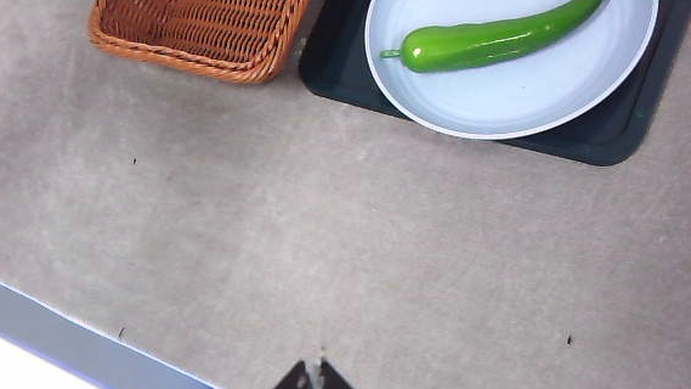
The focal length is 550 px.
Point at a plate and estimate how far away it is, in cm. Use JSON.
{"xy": [545, 94], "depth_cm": 40.0}
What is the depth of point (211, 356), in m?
0.43
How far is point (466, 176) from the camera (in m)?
0.41
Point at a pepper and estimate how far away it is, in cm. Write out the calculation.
Location: (497, 39)
Endpoints: (402, 61), (596, 8)
Apparent size = sqrt((596 - 402)^2 + (61 - 8)^2) = 201 px
Real size ≈ 14.0 cm
Depth = focal length * real size / apparent size = 550 * 14.0 / 201 = 38.3 cm
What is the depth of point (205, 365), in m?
0.43
